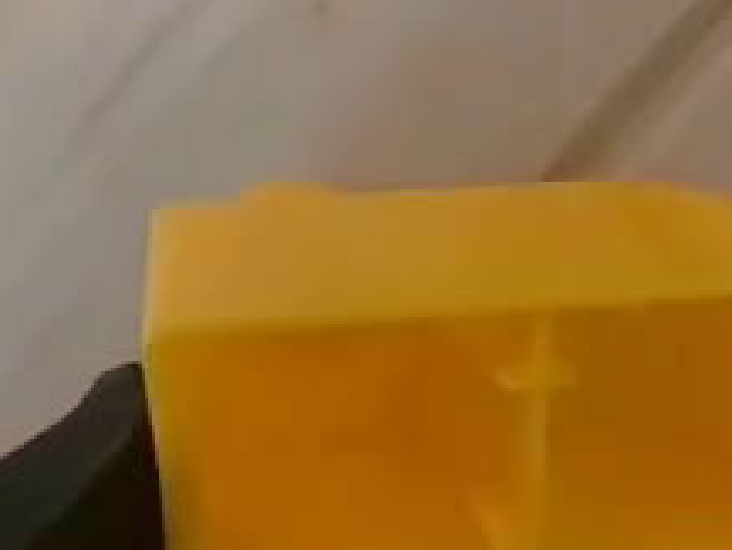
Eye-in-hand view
[request] Calculate the distance from the yellow block at (x=504, y=497) to point (x=193, y=349). I need it in cm.
[reply] 2.9
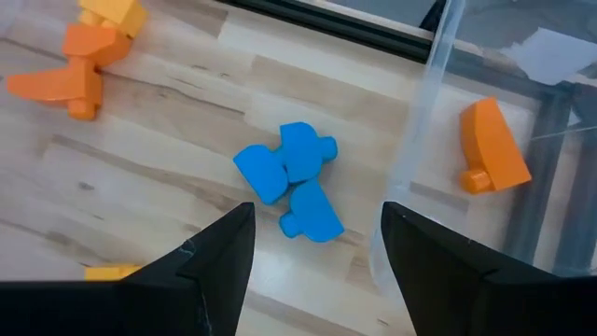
[request] Calculate the distance from point (x=455, y=263) to point (x=411, y=38). I need it in cm.
[reply] 34.7
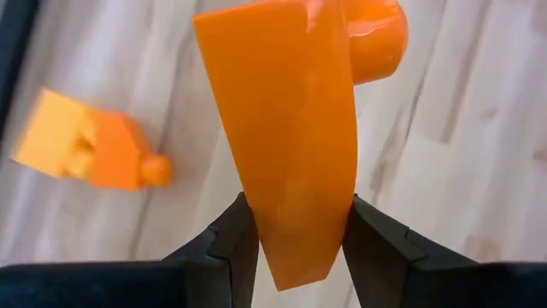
[request] Calculate the distance from the orange block at (x=286, y=128) to point (x=114, y=259). I need it in cm.
[reply] 25.8
